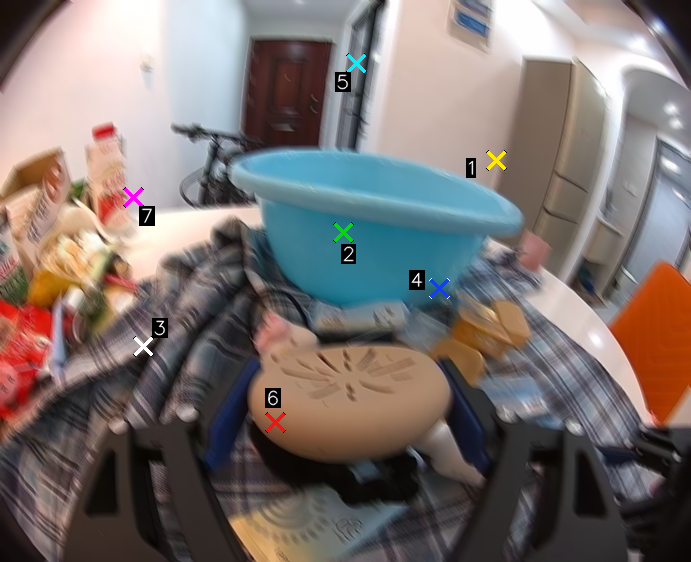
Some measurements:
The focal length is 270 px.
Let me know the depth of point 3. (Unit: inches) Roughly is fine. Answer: 5
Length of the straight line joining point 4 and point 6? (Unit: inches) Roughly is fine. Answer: 7
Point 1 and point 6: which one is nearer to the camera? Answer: point 6
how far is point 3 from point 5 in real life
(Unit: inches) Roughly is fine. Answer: 115
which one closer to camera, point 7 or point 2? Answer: point 2
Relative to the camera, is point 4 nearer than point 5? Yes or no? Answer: yes
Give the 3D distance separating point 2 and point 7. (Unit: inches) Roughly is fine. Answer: 50
